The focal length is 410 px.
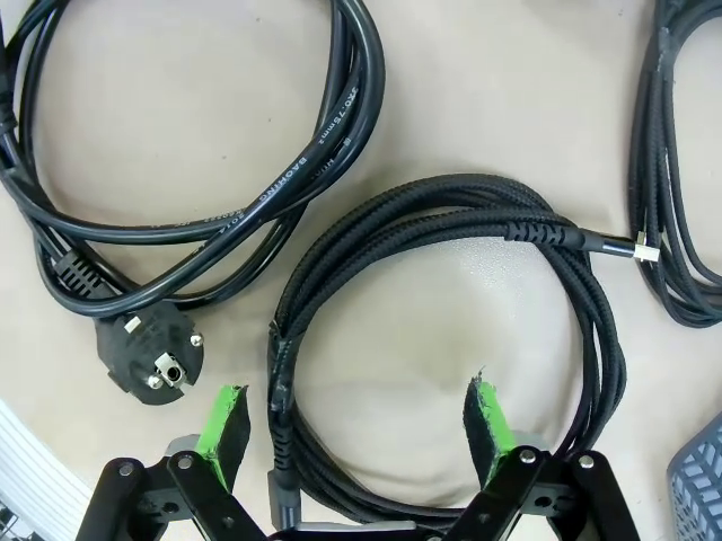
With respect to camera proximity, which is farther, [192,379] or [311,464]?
[311,464]

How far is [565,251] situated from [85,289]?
0.177 m

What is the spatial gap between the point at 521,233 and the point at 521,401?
8.4 cm

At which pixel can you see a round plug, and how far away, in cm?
(152, 356), 12.5 cm

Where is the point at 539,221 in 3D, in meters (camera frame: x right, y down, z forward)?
(0.059, -0.019, 0.126)

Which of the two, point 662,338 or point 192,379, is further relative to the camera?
point 662,338

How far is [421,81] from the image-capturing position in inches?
4.89

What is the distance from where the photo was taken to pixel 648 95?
0.115 metres

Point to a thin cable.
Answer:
[674, 169]

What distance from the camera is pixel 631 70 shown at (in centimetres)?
11.9

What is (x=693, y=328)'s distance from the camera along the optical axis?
6.25 inches

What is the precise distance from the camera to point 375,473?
0.599ft

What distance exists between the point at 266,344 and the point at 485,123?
0.382 ft

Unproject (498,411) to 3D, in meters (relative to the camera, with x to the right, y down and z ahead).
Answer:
(0.042, 0.040, 0.115)

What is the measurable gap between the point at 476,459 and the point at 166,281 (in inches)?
4.33

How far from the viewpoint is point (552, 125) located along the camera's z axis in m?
0.129

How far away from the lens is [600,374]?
0.157 metres

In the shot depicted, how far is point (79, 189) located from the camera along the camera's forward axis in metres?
0.134

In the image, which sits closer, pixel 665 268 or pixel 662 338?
pixel 665 268
